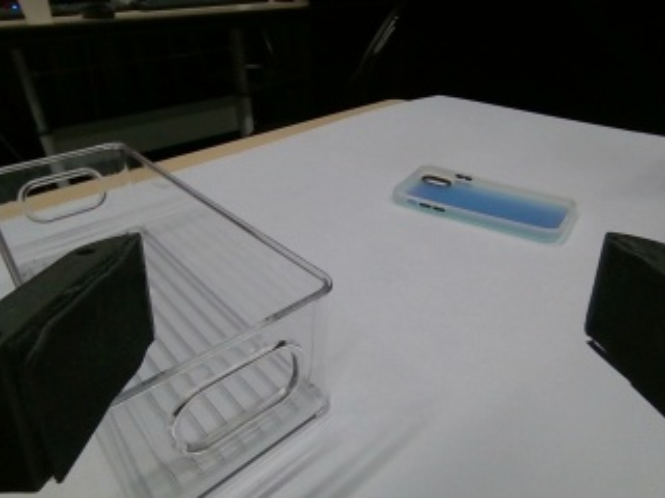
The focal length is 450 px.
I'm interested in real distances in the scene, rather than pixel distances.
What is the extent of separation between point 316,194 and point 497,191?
0.170 metres

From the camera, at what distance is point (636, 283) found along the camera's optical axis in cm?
7.7

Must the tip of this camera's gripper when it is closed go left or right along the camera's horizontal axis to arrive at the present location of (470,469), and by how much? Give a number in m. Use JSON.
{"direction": "right", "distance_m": 0.047}

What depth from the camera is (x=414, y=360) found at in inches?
9.70

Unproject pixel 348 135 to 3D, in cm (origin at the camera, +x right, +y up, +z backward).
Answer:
(2.0, 14.5, -57.6)

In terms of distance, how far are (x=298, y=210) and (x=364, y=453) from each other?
244mm

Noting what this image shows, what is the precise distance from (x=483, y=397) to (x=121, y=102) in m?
2.034

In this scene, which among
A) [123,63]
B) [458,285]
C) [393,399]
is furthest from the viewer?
[123,63]

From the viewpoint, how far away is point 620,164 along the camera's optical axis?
0.475 m

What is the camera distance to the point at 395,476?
7.47 inches

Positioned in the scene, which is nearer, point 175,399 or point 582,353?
point 175,399

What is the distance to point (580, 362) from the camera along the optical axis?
241 mm

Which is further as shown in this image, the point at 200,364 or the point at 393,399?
the point at 393,399

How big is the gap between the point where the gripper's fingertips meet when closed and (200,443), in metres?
0.113

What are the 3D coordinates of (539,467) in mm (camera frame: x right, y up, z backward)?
(89, -94, -191)

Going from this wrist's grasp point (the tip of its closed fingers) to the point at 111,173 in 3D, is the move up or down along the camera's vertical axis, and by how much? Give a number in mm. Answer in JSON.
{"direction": "up", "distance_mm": 61}

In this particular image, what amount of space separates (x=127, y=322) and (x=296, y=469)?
139 mm

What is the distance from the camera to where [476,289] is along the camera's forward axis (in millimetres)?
299

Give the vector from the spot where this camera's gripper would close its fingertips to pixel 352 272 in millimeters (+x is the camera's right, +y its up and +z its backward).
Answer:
(2, -15, -209)

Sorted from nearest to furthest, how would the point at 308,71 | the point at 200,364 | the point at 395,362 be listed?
1. the point at 200,364
2. the point at 395,362
3. the point at 308,71

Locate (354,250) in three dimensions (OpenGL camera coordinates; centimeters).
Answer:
(1.7, -0.1, -34.5)

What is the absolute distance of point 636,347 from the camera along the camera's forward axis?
7.7 cm

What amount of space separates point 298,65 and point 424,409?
235.1 cm

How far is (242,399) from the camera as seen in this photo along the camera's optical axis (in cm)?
18.5

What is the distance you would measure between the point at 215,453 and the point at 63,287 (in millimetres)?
135

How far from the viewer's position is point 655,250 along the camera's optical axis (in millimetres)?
80
